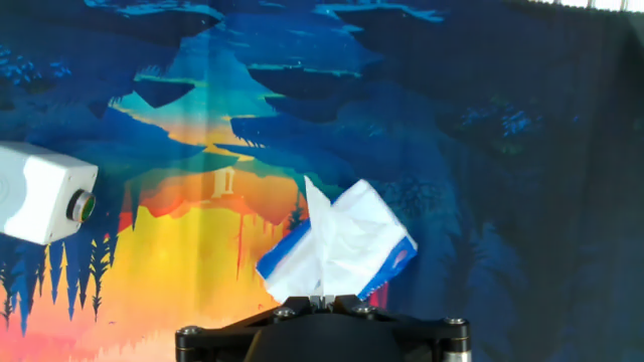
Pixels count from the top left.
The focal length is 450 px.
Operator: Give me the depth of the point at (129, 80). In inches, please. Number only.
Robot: 17.7
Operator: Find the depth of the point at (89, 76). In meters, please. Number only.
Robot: 0.445
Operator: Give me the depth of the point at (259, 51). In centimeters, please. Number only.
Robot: 46.2
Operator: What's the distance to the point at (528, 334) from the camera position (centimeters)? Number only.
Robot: 52.9
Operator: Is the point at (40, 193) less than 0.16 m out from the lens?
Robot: no
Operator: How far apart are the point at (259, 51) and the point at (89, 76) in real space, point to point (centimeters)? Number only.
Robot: 16.7
